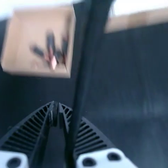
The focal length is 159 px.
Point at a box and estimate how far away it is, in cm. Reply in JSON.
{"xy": [35, 73], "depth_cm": 37.8}
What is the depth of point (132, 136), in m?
0.31
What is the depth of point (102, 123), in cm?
33.1
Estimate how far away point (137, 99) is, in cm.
32.4
